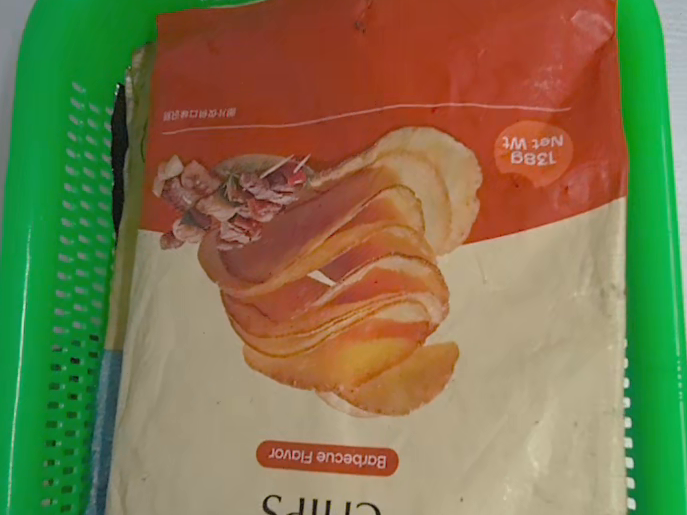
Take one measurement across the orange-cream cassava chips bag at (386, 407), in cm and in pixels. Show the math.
Real span ≈ 19.8 cm
Edge pixels: (119, 410), (622, 405)
Span in the image = √((622 − 119)² + (410 − 405)²) = 503 px
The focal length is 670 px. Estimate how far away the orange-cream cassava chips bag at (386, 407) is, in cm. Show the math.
Distance = focal length × real span ÷ span in the image = 670 × 19.8 ÷ 503 = 26.4 cm
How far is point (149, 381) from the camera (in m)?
0.274
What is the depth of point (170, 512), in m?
0.263
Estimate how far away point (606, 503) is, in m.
0.253
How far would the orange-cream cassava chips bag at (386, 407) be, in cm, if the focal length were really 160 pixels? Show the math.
Distance = focal length × real span ÷ span in the image = 160 × 19.8 ÷ 503 = 6.3 cm
